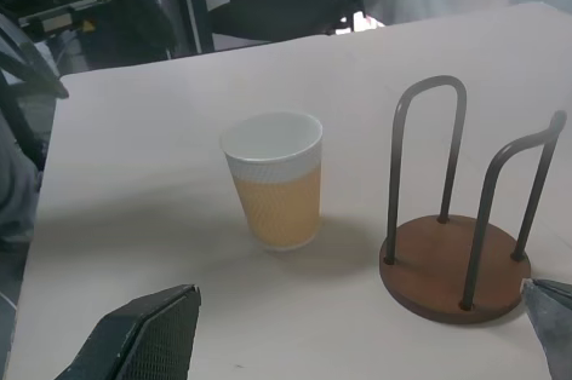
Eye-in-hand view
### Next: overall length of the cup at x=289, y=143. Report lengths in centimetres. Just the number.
10

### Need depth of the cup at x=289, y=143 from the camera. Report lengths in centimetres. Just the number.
35

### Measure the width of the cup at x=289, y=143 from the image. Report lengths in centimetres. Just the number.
6

